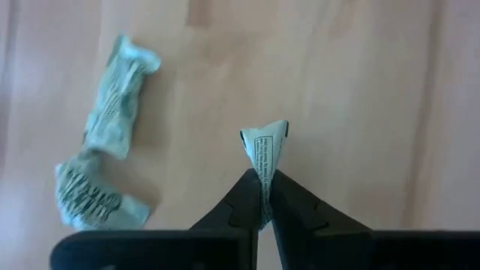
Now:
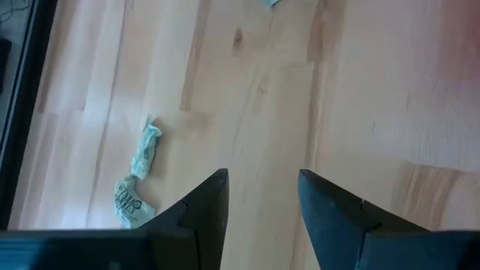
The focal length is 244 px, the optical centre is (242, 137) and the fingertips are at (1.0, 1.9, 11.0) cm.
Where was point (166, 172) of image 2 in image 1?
[165, 139]
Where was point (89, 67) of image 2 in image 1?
out of view
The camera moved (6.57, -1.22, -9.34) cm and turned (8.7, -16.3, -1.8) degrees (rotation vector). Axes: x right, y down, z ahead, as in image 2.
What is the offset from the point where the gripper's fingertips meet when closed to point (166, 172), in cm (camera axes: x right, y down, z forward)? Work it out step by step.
Match in image 1: (165, 139)
Lens distortion: small
With the camera's turn undone = (165, 139) rotated by (-8.7, 16.3, 1.8) degrees = (236, 174)
Disparity in x = 236 − 166 = 70 px
Pixels from centre = 236 − 242 = -6 px
Depth = (focal length × move right − pixels from centre × move ahead) / disparity = (244 × 6.57 − (-6) × (-9.34)) / 70 = (1603.08 − 56.04) / 70 = 1547.04 / 70 = 22.1 cm
Right of the camera = (x − centre x) × depth / focal length = (166 − 242) × 22.1 / 244 = -6.9 cm
Down from the camera = (y − centre y) × depth / focal length = (172 − 137) × 22.1 / 244 = 3.2 cm
From the fingertips = (right, down, depth) − fingertips = (-6.9, 3.2, 22.1) − (1.0, 1.9, 11.0) = (-7.9, 1.3, 11.1) cm
Would the fingertips close on that exact spot? no
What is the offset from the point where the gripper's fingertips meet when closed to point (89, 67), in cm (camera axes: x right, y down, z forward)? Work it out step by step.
Match in image 1: out of view, so can't triangulate
Estimated depth ≈ 27.5 cm
Right of the camera ≈ -17.4 cm
Down from the camera ≈ -8.0 cm
From the fingertips = (right, down, depth) − fingertips = (-17.4, -8.0, 27.5) − (1.0, 1.9, 11.0) = (-18.4, -9.9, 16.5) cm
Would the fingertips close on that exact spot? no
